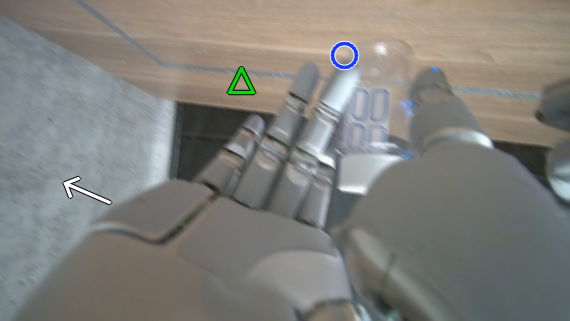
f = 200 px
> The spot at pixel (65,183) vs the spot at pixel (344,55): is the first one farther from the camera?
yes
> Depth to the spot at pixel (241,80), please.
about 45.5 cm
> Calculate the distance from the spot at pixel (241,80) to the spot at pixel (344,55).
about 24.5 cm
